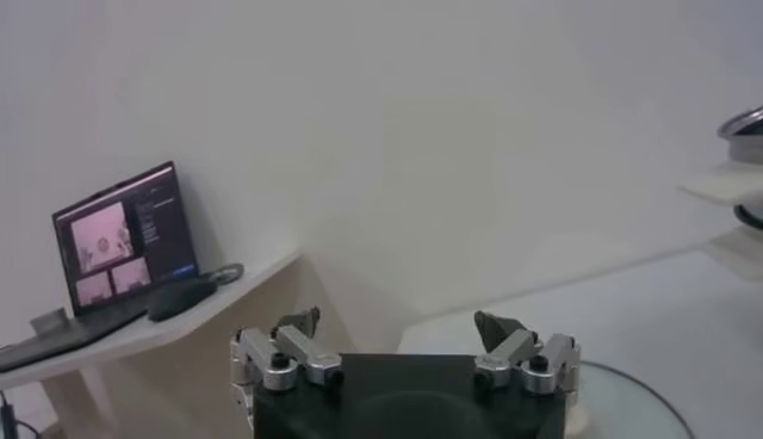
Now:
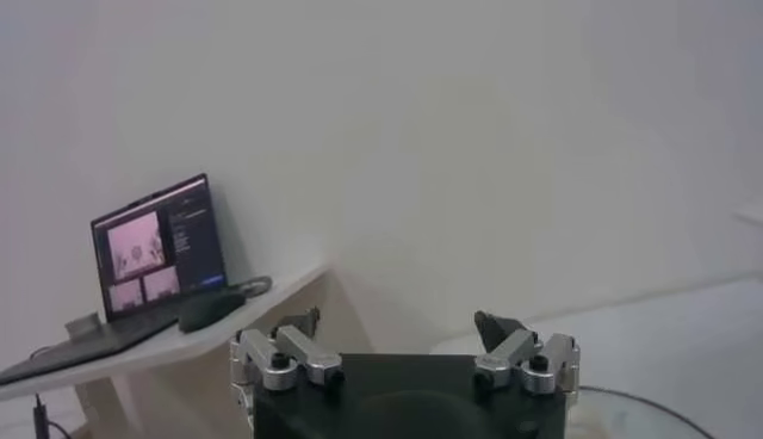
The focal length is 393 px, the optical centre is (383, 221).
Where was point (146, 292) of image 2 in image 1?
[114, 285]
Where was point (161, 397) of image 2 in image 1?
[136, 390]
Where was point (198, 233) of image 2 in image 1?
[167, 222]
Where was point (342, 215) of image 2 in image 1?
[313, 201]
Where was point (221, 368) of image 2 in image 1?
[197, 355]
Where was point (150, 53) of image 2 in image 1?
[108, 36]
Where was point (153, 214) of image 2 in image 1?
[118, 204]
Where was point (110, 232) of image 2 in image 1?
[73, 224]
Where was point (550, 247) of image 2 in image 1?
[515, 228]
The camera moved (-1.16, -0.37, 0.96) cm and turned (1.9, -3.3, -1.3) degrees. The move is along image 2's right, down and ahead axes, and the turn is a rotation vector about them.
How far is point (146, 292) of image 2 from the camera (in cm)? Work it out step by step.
Match in image 1: (114, 285)
Lens distortion: small
With the camera's turn undone = (114, 285) rotated by (-1.9, 3.3, 1.3) degrees = (143, 290)
Parallax in x = 143 - 146 = -3 px, too small to triangulate
Depth ≈ 88.2 cm
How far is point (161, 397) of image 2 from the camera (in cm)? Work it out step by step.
Match in image 1: (136, 390)
Lens distortion: small
With the camera's turn undone = (136, 390) rotated by (-1.9, 3.3, 1.3) degrees = (159, 394)
Parallax in y = 394 - 397 = -3 px, too small to triangulate
Depth ≈ 99.2 cm
